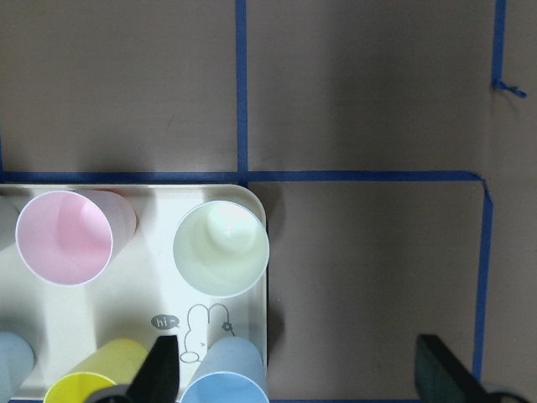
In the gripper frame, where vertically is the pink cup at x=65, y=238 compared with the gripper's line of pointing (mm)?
up by 4

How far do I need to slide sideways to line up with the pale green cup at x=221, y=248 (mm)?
left by 64

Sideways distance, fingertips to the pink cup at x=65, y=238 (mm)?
left by 199

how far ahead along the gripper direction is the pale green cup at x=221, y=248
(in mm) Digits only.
227

